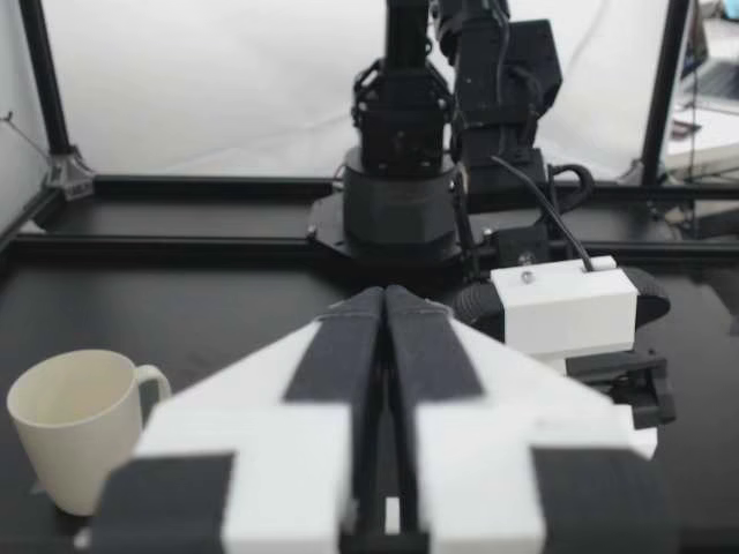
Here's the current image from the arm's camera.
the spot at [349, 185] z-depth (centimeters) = 73.4
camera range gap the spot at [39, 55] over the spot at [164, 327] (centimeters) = 16.6
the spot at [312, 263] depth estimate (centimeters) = 74.8
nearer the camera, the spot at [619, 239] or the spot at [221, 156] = spot at [619, 239]
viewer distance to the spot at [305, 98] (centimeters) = 90.6
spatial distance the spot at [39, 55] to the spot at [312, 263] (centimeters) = 38.9
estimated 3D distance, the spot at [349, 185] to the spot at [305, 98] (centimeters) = 22.4
